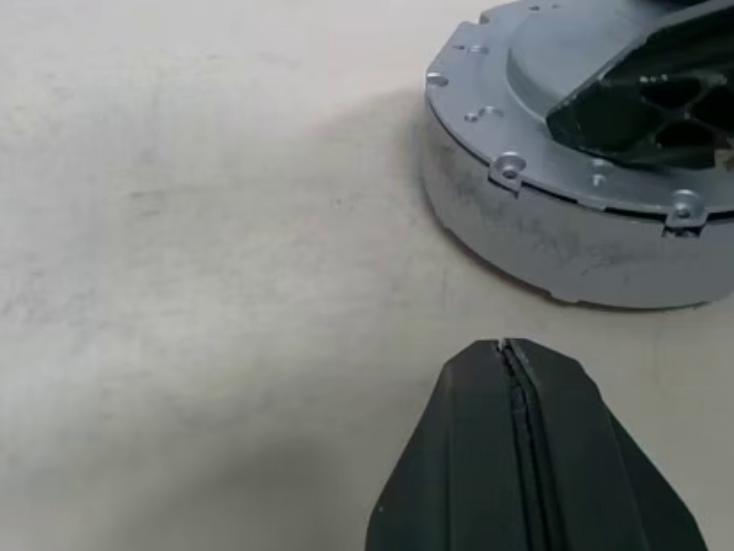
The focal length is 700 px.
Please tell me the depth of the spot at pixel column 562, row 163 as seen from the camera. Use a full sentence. The z-distance from the camera to the spot at pixel column 562, row 163 is 13.1 centimeters.
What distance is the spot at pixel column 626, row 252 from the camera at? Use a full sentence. In this image, the depth of the spot at pixel column 626, row 252 is roughly 13.0 centimeters.
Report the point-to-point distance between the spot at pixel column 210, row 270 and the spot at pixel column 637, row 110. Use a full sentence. The distance separating the spot at pixel column 210, row 270 and the spot at pixel column 637, row 110 is roughly 9.4 centimeters.
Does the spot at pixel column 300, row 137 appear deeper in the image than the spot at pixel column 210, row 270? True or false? true
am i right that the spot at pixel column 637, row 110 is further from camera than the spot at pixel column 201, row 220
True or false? false
